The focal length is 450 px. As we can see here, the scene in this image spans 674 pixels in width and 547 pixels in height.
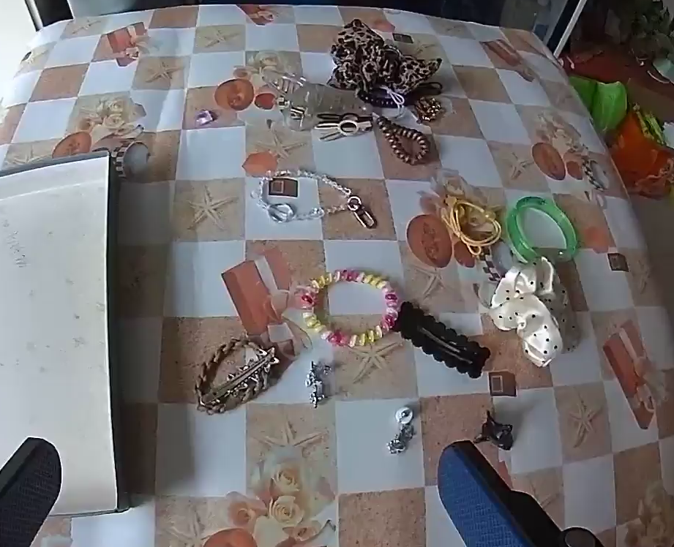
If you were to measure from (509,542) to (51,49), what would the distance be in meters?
0.66

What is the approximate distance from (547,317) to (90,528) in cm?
36.5

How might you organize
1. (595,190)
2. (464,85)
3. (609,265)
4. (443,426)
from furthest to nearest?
(464,85) > (595,190) > (609,265) > (443,426)

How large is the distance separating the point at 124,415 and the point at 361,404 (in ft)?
0.56

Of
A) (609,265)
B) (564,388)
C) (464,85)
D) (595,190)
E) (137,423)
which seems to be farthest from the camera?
(464,85)

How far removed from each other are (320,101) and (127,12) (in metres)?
0.35

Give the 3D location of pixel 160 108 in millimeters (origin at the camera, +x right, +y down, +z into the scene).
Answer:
(-175, -176, 422)

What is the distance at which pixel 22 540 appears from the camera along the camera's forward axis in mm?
68

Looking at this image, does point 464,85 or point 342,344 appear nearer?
point 342,344

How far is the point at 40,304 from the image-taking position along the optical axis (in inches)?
11.90

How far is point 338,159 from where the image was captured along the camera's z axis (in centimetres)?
41.9

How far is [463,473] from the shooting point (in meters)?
0.10

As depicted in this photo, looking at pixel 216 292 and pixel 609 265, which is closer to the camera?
pixel 216 292

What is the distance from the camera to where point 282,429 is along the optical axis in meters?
0.30

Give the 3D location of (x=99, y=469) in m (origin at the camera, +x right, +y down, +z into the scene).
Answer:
(-0.161, 0.137, 0.261)

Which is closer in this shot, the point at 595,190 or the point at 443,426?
the point at 443,426

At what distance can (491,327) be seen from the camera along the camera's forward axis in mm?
364

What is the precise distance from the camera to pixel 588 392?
0.35m

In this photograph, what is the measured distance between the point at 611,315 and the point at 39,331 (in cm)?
51.3

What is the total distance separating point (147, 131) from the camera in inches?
15.96

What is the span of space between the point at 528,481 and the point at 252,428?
223mm

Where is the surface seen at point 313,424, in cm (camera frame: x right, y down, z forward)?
(-1.4, 10.6, 30.6)

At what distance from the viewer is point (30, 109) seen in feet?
1.31
